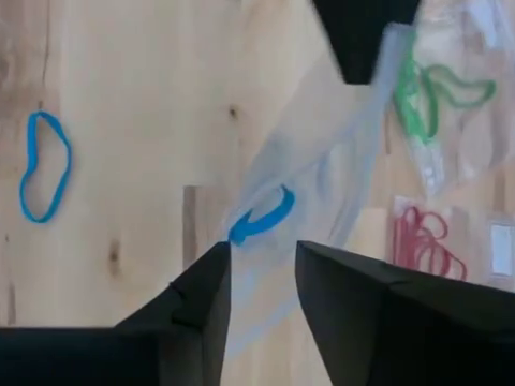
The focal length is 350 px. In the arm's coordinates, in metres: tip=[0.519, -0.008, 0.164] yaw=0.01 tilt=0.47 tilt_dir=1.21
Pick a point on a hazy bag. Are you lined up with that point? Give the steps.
Hazy bag: at (303, 194)
Where the gripper would land: (205, 234)
Error right in the image ≈ 0.081 m
Error up in the image ≈ 0.033 m
Image right, in the arm's axes = (cos(yaw), sin(yaw)) = (cos(0.01), sin(0.01)) = (1.000, 0.010)
Image up, in the arm's axes = (-sin(yaw), cos(yaw)) = (-0.010, 1.000)
Move = error right × image right + error up × image up = 0.081 × (1.000, 0.010) + 0.033 × (-0.010, 1.000) = (0.081, 0.034) m
New position = tip + move = (0.519, -0.008) + (0.081, 0.034) = (0.600, 0.026) m
Length of the move = √(0.081² + 0.034²) = 0.088 m
Lined up (within 0.02 m)? 0.088 ≥ 0.02, so no
